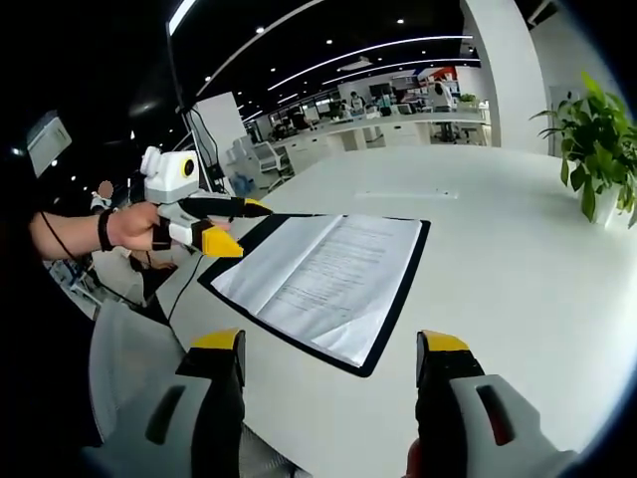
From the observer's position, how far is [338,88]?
183.72 inches

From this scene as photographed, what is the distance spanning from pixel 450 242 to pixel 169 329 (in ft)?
1.969

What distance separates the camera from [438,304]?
24.3 centimetres

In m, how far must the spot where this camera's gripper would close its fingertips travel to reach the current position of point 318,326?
0.145

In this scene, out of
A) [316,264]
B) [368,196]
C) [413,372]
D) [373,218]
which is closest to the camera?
[413,372]

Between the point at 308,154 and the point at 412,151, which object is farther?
the point at 308,154

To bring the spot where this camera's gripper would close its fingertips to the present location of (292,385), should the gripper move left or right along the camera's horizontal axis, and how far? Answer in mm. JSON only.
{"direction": "left", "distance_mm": 46}

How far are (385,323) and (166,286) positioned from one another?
0.630m

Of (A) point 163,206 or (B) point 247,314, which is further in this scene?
(B) point 247,314

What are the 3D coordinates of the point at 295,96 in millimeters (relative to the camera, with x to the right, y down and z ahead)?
(-869, -4027, 4673)

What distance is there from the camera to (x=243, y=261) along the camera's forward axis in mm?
473

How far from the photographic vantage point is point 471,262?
0.274m

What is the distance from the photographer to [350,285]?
309 mm

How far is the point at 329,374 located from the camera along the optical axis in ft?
0.695

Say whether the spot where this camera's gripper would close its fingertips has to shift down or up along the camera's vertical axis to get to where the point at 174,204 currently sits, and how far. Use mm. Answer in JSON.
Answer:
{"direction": "up", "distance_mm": 112}

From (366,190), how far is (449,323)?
0.465 m

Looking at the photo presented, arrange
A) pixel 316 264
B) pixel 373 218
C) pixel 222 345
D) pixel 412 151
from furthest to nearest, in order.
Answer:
pixel 412 151, pixel 373 218, pixel 316 264, pixel 222 345

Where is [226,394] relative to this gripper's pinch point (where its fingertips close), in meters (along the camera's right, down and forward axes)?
(-0.040, -0.007, -0.070)

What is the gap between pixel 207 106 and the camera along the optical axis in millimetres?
3306

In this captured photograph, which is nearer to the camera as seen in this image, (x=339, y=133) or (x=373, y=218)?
(x=373, y=218)

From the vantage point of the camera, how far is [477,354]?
0.548ft

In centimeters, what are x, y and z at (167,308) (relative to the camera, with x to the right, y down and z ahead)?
(-41.3, 16.8, 41.1)

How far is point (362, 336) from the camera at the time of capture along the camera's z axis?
233 millimetres

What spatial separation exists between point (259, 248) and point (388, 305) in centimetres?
35.4

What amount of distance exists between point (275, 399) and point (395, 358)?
152 mm

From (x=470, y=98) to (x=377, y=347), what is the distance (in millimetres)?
5656

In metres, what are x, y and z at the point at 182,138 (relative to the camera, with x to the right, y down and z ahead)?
(-0.535, -0.388, 0.572)
